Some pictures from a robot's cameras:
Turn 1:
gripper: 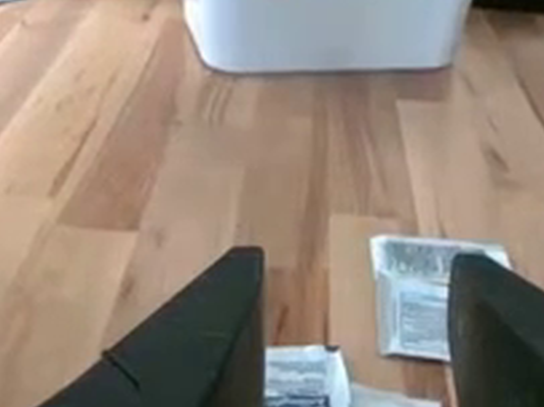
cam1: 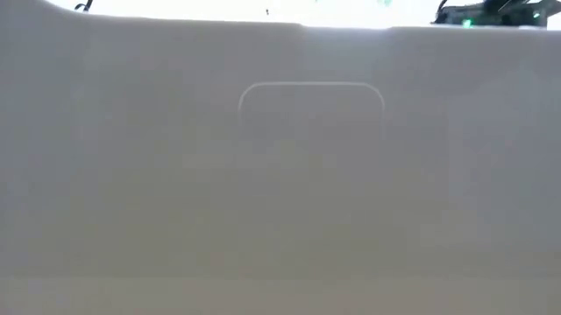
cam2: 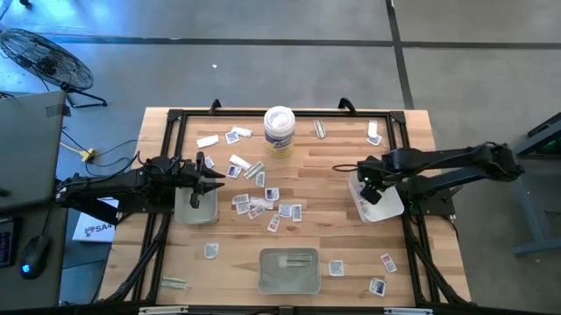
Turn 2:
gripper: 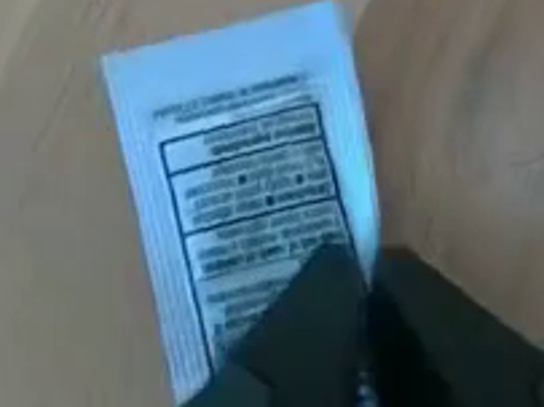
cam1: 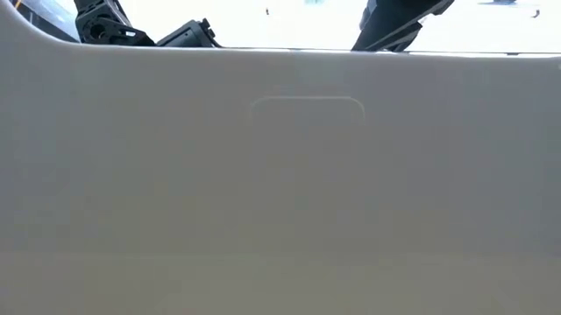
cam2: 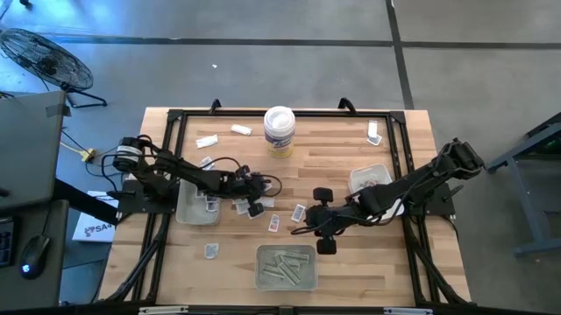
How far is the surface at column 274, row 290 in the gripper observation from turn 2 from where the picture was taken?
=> 9.5 centimetres.
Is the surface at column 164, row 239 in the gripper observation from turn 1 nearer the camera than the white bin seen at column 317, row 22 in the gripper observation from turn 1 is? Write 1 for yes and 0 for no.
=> 1
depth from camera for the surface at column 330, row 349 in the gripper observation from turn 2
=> I'd say 7.7 centimetres.
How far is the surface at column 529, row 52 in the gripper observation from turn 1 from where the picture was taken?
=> I'd say 64.5 centimetres.
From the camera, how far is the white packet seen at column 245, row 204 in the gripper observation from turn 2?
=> I'd say 9.7 centimetres.
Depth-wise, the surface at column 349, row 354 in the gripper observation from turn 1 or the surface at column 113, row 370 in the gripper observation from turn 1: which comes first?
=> The surface at column 113, row 370 in the gripper observation from turn 1, by the look of it.
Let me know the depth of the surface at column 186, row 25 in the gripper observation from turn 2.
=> 10.0 centimetres or so.
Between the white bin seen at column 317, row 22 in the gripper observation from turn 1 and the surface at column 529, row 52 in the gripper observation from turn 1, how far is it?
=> I get 18.6 centimetres.
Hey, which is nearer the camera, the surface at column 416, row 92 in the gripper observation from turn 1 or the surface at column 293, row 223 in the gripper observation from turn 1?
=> That would be the surface at column 293, row 223 in the gripper observation from turn 1.
